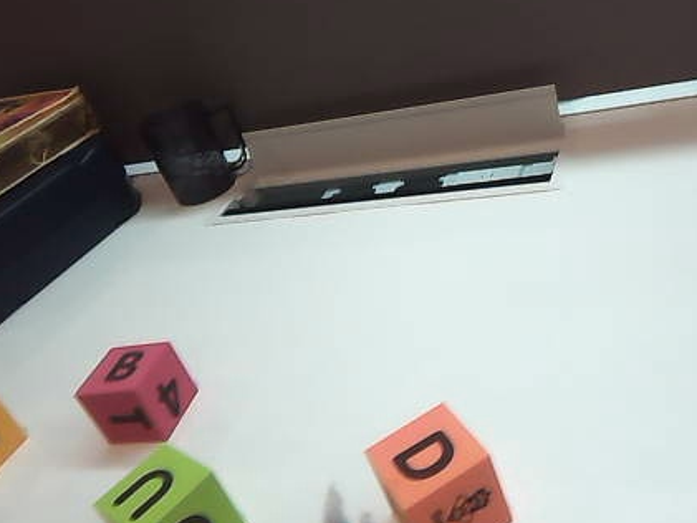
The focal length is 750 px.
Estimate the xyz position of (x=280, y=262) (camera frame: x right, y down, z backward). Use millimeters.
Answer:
(-63, 1, -718)

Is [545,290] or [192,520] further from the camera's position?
[545,290]

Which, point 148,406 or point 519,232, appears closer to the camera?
point 148,406

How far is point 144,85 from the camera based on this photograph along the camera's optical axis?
0.938 m

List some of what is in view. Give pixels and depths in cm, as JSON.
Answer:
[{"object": "orange block", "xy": [439, 485], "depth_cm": 36.4}]

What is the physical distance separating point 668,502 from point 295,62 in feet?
2.048

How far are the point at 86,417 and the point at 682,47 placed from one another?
612 mm

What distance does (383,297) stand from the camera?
2.001 feet

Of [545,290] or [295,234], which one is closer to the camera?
[545,290]

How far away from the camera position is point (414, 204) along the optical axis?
2.389 ft

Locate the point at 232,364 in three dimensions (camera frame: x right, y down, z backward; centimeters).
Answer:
(-9.0, 8.1, -60.4)

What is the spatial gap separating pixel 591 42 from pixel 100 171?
22.17 inches

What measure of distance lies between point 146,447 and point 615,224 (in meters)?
0.391

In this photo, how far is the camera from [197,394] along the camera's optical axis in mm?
585

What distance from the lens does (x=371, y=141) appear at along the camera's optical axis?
82.9cm

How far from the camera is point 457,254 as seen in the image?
628mm

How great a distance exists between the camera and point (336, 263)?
2.231ft

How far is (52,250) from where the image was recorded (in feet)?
2.779
